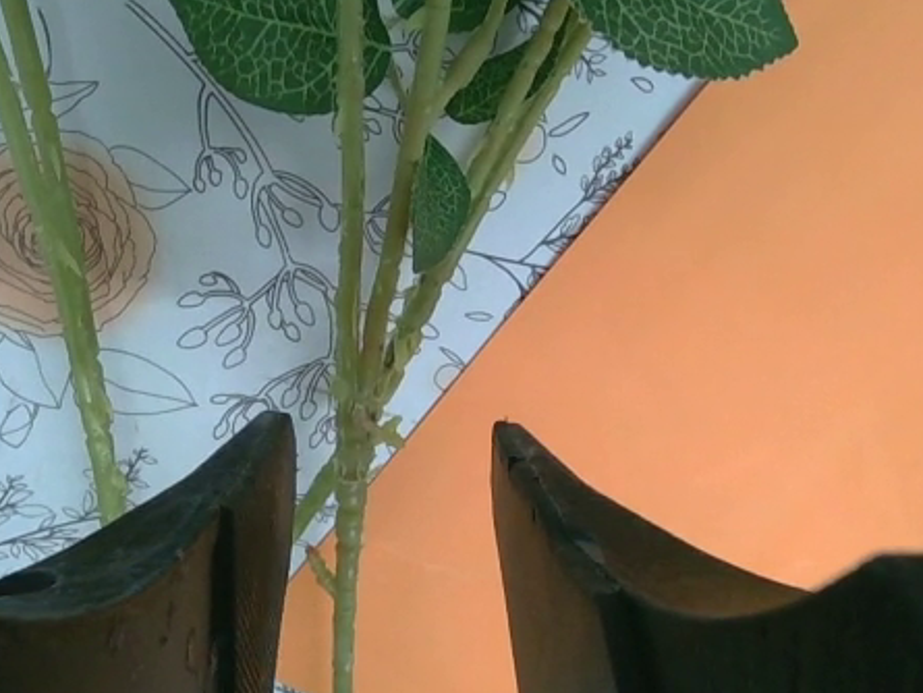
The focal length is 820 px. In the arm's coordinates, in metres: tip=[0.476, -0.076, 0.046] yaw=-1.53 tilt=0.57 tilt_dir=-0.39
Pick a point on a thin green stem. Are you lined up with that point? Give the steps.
Thin green stem: at (52, 200)
Where the gripper would land: (375, 406)
Error right in the image ≈ -0.056 m
Error up in the image ≈ 0.040 m
Image right, in the arm's axes = (cos(yaw), sin(yaw)) = (cos(-1.53), sin(-1.53)) = (0.041, -0.999)
Image up, in the arm's axes = (-sin(yaw), cos(yaw)) = (0.999, 0.041)
Move = error right × image right + error up × image up = -0.056 × (0.041, -0.999) + 0.040 × (0.999, 0.041) = (0.038, 0.058) m
New position = tip + move = (0.476, -0.076) + (0.038, 0.058) = (0.514, -0.018) m
Length of the move = √(0.038² + 0.058²) = 0.069 m
Lined up (within 0.02 m)? 0.069 ≥ 0.02, so no
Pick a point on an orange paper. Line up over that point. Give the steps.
Orange paper: at (791, 349)
Where the gripper would land: (375, 406)
Error right in the image ≈ 0.115 m
Error up in the image ≈ -0.009 m, ignoring height (the point only appears above the landing spot because of the viewpoint)
Image right, in the arm's axes = (cos(yaw), sin(yaw)) = (cos(-1.53), sin(-1.53)) = (0.041, -0.999)
Image up, in the arm's axes = (-sin(yaw), cos(yaw)) = (0.999, 0.041)
Move = error right × image right + error up × image up = 0.115 × (0.041, -0.999) + (-0.009) × (0.999, 0.041) = (-0.004, -0.115) m
New position = tip + move = (0.476, -0.076) + (-0.004, -0.115) = (0.472, -0.191) m
Length of the move = √((-0.004)² + (-0.115)²) = 0.115 m
Lined up before moving (within 0.02 m)? 0.115 ≥ 0.02, so no
